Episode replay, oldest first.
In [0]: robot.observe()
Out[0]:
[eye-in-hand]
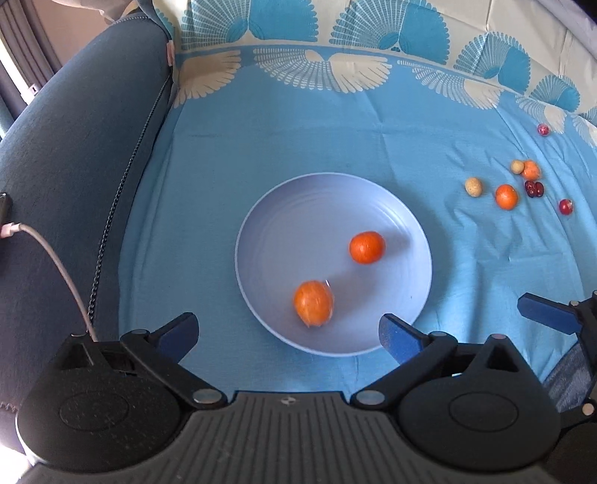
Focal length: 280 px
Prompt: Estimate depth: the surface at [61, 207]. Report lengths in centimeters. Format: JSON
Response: {"result_cm": 18.9}

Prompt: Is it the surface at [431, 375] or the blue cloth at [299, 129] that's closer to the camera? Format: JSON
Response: {"result": "surface at [431, 375]"}

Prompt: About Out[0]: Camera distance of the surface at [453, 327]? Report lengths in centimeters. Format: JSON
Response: {"result_cm": 24.4}

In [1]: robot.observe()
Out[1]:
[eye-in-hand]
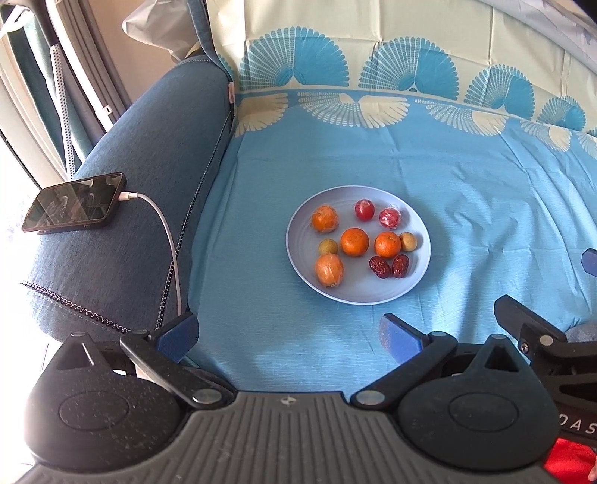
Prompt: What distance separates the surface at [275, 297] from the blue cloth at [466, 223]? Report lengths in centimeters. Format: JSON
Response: {"result_cm": 31.7}

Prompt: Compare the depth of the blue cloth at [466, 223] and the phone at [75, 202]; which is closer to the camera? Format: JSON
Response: {"result": "phone"}

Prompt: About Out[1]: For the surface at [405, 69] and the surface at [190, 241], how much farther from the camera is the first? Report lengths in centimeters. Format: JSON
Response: {"result_cm": 14.0}

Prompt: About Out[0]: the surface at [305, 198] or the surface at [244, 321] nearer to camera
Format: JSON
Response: {"result": "surface at [244, 321]"}

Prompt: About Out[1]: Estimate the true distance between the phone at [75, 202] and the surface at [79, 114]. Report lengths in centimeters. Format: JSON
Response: {"result_cm": 61.2}

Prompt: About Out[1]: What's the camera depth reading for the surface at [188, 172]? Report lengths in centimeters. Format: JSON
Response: {"result_cm": 40.1}

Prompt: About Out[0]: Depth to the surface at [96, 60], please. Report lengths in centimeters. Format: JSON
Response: {"result_cm": 25.4}

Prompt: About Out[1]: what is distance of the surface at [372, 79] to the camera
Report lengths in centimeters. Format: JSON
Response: {"result_cm": 56.1}

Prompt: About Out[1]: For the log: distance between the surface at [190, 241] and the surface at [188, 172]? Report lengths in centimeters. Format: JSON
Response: {"result_cm": 10.9}

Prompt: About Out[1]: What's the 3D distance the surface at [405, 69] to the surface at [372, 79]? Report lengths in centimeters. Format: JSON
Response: {"result_cm": 8.9}

